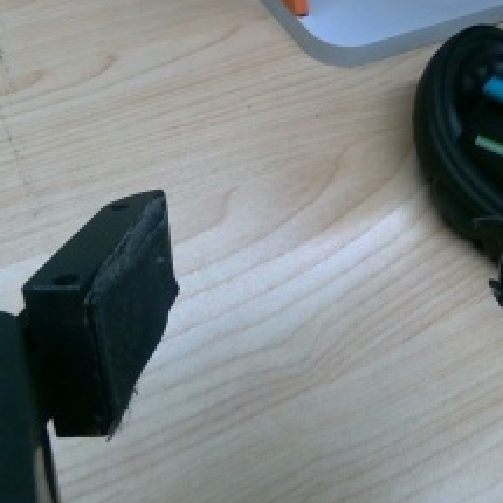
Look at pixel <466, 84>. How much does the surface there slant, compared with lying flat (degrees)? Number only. 20
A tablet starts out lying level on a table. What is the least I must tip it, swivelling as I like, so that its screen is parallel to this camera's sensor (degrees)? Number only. 31
